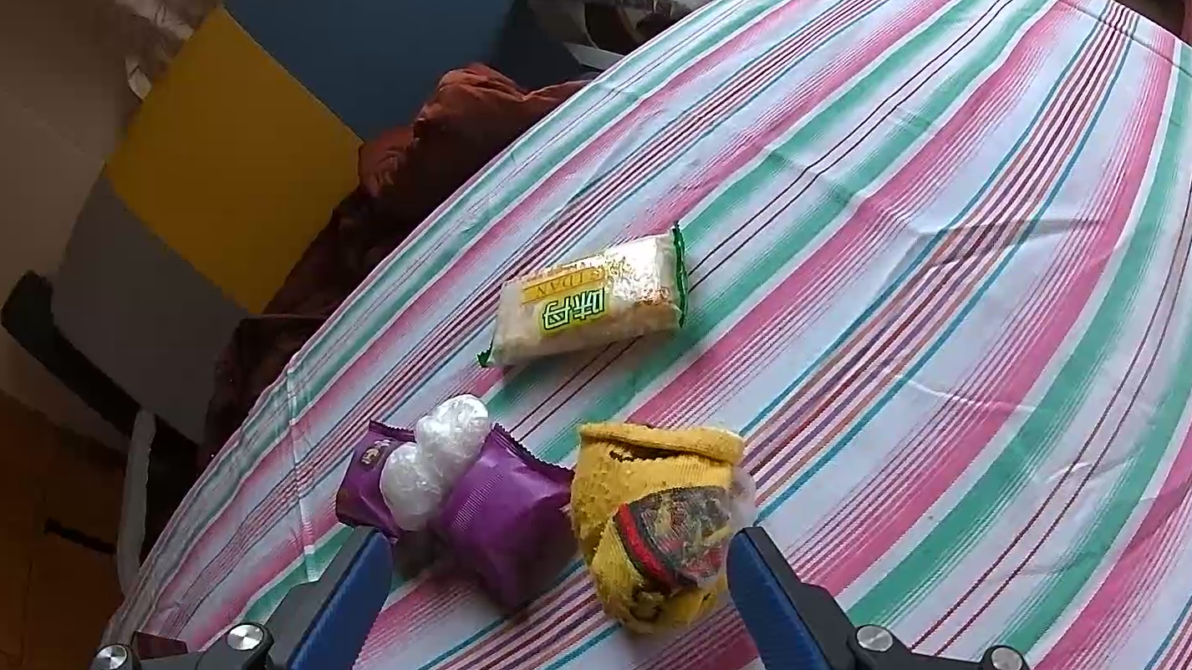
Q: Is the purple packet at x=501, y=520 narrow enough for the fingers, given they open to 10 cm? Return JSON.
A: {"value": true}
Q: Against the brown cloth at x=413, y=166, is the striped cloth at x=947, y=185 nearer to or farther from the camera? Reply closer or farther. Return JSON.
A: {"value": "closer"}
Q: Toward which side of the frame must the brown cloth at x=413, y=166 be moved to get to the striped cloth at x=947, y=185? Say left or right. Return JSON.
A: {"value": "right"}
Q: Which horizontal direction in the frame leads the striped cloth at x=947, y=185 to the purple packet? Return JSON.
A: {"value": "left"}
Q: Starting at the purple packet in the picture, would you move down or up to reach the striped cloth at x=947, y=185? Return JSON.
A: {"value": "up"}
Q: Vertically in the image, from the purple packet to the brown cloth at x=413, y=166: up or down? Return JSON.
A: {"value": "up"}
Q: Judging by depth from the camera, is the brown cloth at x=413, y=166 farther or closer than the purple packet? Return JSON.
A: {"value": "farther"}
